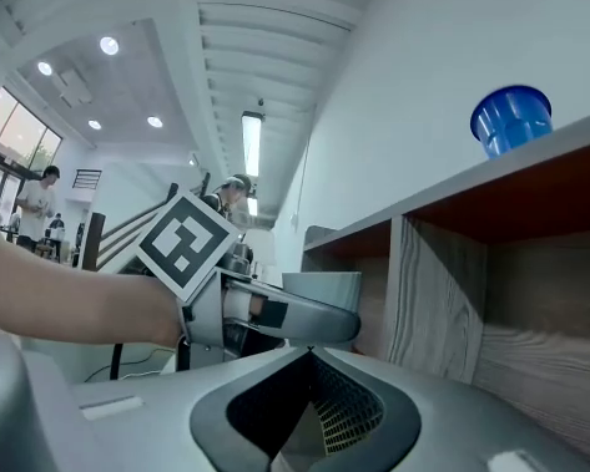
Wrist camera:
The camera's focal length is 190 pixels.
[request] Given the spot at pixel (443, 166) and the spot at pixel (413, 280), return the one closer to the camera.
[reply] the spot at pixel (413, 280)
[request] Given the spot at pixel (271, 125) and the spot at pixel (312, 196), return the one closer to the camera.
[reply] the spot at pixel (312, 196)
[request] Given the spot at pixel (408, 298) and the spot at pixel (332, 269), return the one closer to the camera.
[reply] the spot at pixel (408, 298)
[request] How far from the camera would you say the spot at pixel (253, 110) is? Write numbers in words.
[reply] one thousand nine hundred fifteen millimetres
